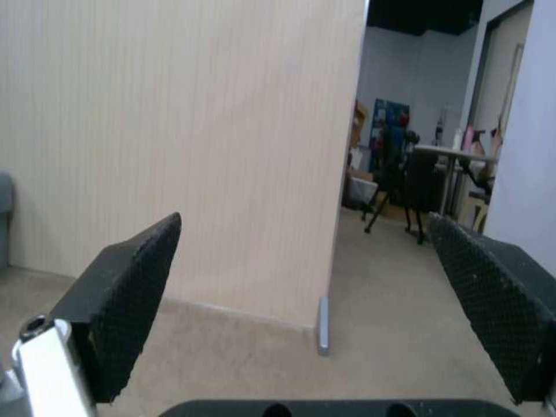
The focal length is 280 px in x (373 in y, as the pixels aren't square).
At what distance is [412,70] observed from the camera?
17.207 feet

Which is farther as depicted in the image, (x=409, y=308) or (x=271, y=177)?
(x=409, y=308)

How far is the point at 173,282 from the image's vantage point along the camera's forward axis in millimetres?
1051

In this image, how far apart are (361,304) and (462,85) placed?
559.8 centimetres

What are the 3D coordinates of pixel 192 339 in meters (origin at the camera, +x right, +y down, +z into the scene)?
(-0.263, 0.300, 0.856)

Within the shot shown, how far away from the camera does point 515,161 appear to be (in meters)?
1.193

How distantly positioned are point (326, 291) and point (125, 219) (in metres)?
0.753

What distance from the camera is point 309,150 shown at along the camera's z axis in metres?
0.932

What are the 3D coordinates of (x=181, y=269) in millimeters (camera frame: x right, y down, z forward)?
(-357, 168, 1033)

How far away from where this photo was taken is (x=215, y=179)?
3.179 ft

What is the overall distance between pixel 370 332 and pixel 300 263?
13.87 inches

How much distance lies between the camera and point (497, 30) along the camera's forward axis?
3976 mm

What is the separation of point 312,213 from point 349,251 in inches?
42.08

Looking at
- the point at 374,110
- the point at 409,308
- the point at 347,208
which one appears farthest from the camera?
the point at 374,110

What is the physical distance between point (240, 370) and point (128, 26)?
869 mm

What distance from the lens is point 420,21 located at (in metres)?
5.291

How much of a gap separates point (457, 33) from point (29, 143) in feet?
21.524

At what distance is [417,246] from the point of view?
252.0 cm

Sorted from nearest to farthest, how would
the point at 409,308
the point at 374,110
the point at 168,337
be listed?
the point at 168,337 → the point at 409,308 → the point at 374,110

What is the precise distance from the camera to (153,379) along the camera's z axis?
69.4 centimetres

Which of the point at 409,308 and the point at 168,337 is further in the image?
the point at 409,308

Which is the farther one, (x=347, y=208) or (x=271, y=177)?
(x=347, y=208)

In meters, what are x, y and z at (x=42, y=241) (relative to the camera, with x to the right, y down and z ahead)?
(-0.887, 0.092, 1.046)
